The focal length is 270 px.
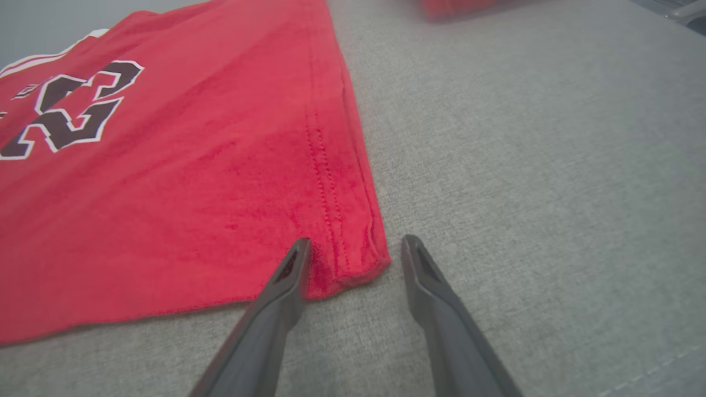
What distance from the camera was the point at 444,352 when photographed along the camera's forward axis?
0.064 metres

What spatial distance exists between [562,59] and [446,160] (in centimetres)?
9.5

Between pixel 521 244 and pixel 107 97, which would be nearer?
pixel 521 244

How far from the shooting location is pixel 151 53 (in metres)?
0.203

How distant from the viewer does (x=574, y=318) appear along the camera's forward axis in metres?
0.082

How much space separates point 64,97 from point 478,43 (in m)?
0.277

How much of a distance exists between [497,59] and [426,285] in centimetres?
13.5

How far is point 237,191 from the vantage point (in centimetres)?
12.1

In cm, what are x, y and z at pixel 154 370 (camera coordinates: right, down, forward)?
(-6.6, 5.0, 8.9)

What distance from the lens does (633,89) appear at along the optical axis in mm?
121

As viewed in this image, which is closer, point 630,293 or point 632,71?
point 630,293

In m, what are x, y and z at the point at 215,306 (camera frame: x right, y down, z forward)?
(-0.052, 0.032, 0.103)

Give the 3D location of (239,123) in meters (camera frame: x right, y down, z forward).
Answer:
(-0.058, -0.050, 0.140)

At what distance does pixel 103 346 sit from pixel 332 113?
0.131 m

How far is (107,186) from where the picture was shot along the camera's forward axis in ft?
0.420

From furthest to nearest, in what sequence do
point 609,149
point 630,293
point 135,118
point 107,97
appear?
point 107,97 → point 135,118 → point 609,149 → point 630,293

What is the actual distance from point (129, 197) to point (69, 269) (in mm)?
38

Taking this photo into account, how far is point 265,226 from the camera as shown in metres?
0.112

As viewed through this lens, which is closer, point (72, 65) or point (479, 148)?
point (479, 148)

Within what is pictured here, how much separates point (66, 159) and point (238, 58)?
112 mm

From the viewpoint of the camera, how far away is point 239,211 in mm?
117

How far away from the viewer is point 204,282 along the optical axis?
0.349 feet

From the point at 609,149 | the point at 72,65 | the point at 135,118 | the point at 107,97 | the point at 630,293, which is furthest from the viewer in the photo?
the point at 72,65
